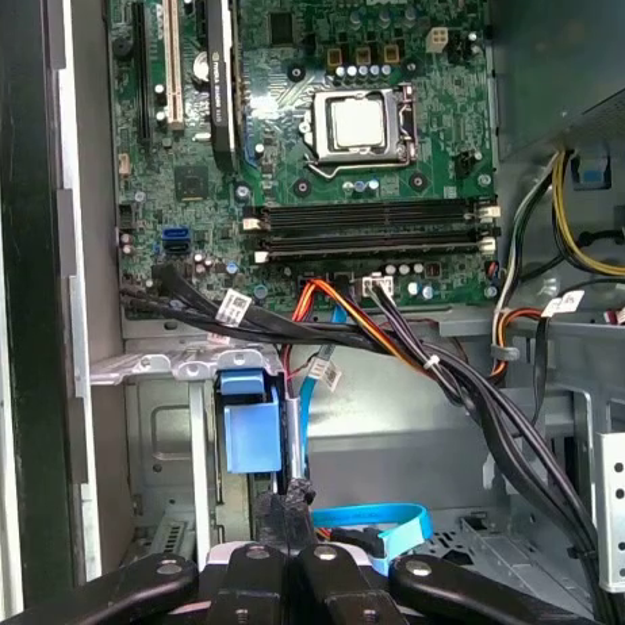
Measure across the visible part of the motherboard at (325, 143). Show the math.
Actual size: about 24.5 cm
Opposite edges: (117, 143), (491, 143)
Size in the image = 491 - 117 = 374 px
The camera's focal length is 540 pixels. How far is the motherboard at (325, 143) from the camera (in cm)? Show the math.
Distance = focal length * actual size / size in the image = 540 * 24.5 / 374 = 35.4 cm
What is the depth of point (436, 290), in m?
0.348
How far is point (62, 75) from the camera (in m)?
0.195
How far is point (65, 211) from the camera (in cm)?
19.4
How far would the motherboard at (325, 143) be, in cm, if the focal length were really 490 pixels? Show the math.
Distance = focal length * actual size / size in the image = 490 * 24.5 / 374 = 32.1 cm
